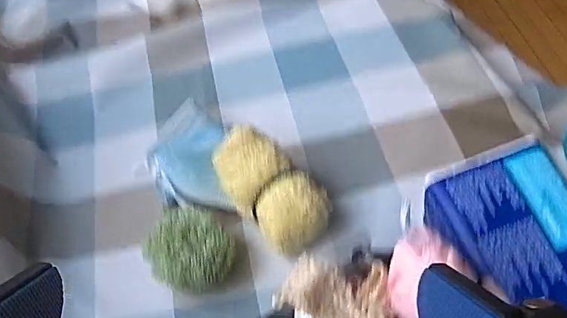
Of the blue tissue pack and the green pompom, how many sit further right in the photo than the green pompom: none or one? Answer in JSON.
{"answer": "one"}
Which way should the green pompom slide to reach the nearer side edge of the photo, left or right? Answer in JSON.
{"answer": "left"}
